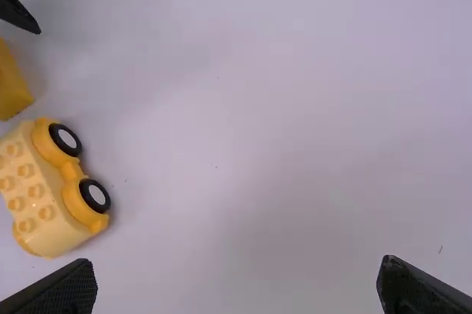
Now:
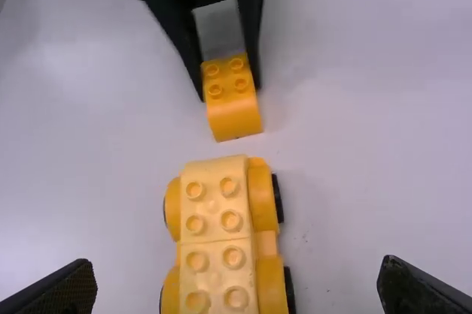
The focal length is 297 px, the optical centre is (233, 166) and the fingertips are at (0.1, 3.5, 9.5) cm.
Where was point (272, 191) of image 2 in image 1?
[51, 140]
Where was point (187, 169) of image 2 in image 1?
out of view
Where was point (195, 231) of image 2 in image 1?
[6, 188]
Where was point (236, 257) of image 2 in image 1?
[36, 190]
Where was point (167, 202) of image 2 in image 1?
out of view
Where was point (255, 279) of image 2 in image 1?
[56, 197]
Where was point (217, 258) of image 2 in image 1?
[26, 195]
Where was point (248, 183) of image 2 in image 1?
[33, 141]
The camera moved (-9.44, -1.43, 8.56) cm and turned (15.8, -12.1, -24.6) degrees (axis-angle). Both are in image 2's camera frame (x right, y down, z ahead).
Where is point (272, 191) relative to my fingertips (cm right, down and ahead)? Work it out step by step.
In image 1: (51, 140)
Lens distortion: small
With the camera's turn undone = (51, 140) rotated by (-15.8, 12.1, 24.6) degrees = (137, 165)
Shift in x = 137 − 272 = -135 px
Pixels from centre = 137 − 233 = -96 px
Depth = (focal length × move right − pixels from centre × move ahead) ÷ shift = (297 × (-9.44) − (-96) × 8.56) ÷ (-135) = (-2803.68 − (-821.76)) ÷ (-135) = -1981.92 ÷ (-135) = 14.7 cm
Right of the camera = (x − centre x) × depth ÷ focal length = (272 − 233) × 14.7 ÷ 297 = 1.9 cm
Down from the camera = (y − centre y) × depth ÷ focal length = (191 − 166) × 14.7 ÷ 297 = 1.2 cm
From the fingertips = (right, down, depth) − fingertips = (1.9, 1.2, 14.7) − (0.1, 3.5, 9.5) = (1.8, -2.3, 5.2) cm
Between the fingers? no
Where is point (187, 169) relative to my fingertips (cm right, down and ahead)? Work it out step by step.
In image 1: out of view, so can't triangulate
Depth ≈ 14.9 cm
Right of the camera = (x − centre x) × depth ÷ focal length = (187 − 233) × 14.9 ÷ 297 = -2.3 cm
Down from the camera = (y − centre y) × depth ÷ focal length = (169 − 166) × 14.9 ÷ 297 = 0.2 cm
From the fingertips = (right, down, depth) − fingertips = (-2.3, 0.2, 14.9) − (0.1, 3.5, 9.5) = (-2.4, -3.3, 5.4) cm
Between the fingers? no
